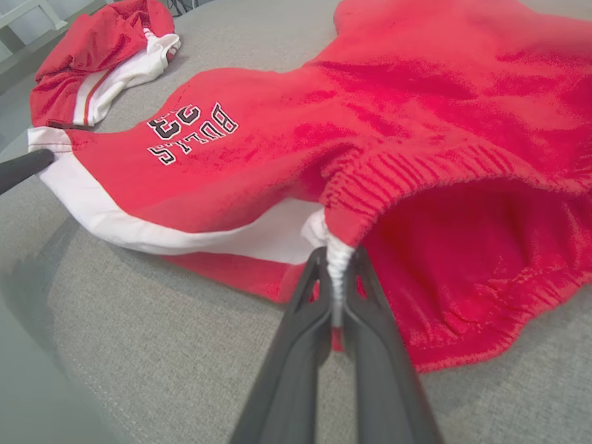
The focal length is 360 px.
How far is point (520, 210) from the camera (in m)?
0.14
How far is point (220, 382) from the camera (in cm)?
16.8
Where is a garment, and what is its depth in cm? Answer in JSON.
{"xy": [114, 51], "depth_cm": 36.0}
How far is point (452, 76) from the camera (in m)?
0.19
